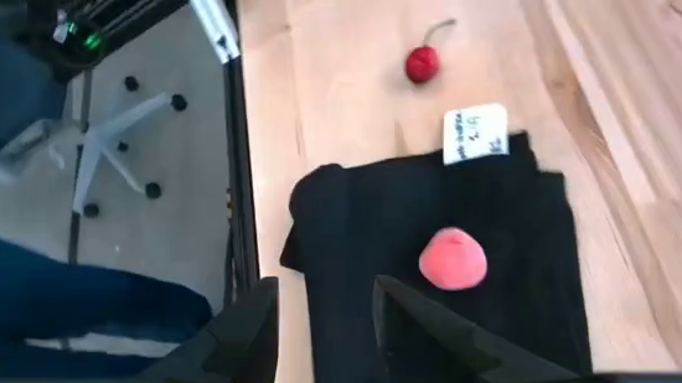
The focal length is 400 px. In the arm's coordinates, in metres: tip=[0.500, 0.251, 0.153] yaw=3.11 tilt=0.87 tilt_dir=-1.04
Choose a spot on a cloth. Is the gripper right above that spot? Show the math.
Cloth: pixel (372, 210)
Going straight down, the gripper lands at: (450, 332)
Offset right in the picture ≈ -0.031 m
Offset up in the picture ≈ 0.071 m
Picture right, in the arm's axes = (cos(yaw), sin(yaw)) = (cos(3.11), sin(3.11)) = (-1.000, 0.032)
Picture up, in the arm's axes = (-sin(yaw), cos(yaw)) = (-0.032, -1.000)
Move = offset right × picture right + offset up × picture up = -0.031 × (-1.000, 0.032) + 0.071 × (-0.032, -1.000) = (0.029, -0.072) m
New position = tip + move = (0.500, 0.251) + (0.029, -0.072) = (0.529, 0.179) m
Distance to move = √(0.029² + (-0.072)²) = 0.078 m
Lined up (within 0.02 m)? 0.078 ≥ 0.02, so no
